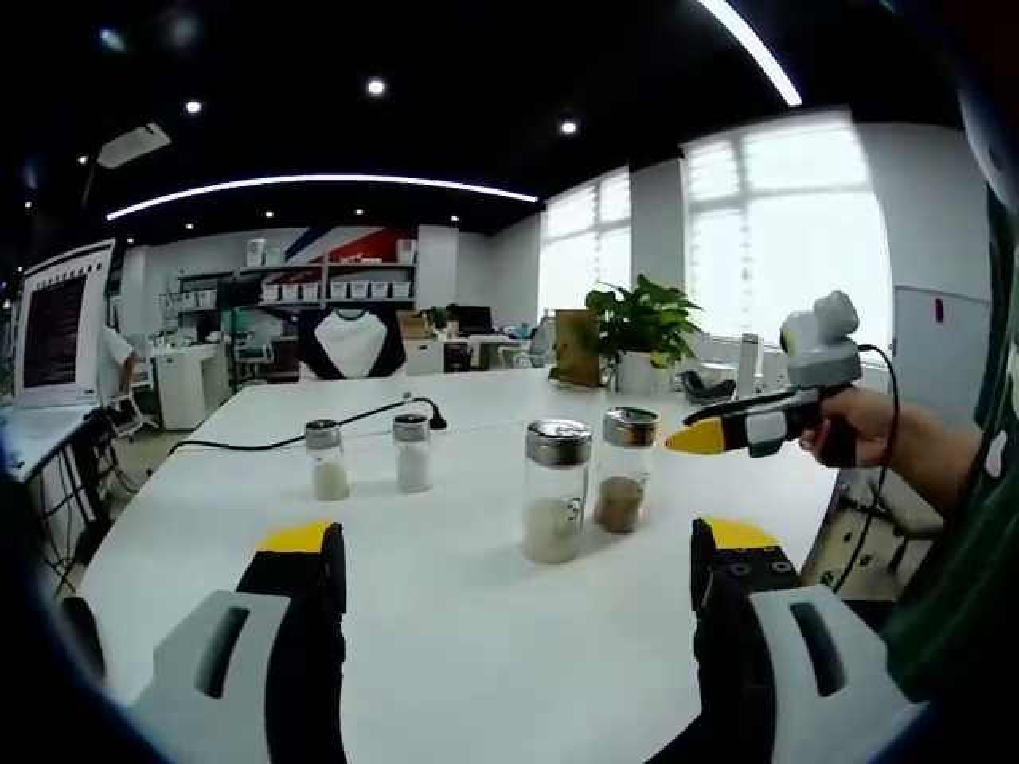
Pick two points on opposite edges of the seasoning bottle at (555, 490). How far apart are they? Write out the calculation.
Actual span ≈ 4.8 cm
Edges: (526, 490), (585, 492)
Span in pixels = √((585 - 526)² + (492 - 490)²) = 59 px
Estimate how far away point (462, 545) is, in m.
0.284
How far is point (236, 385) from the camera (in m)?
2.837
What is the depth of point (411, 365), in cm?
277.0
